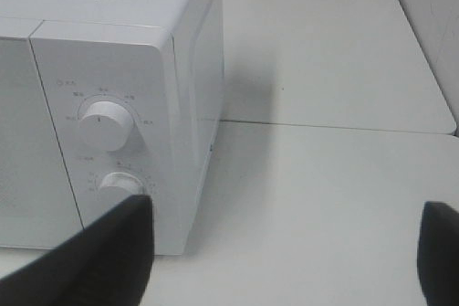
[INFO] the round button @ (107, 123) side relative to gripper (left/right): Left.
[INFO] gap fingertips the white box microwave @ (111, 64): 25.0cm.
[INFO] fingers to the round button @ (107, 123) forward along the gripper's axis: 21.2cm.
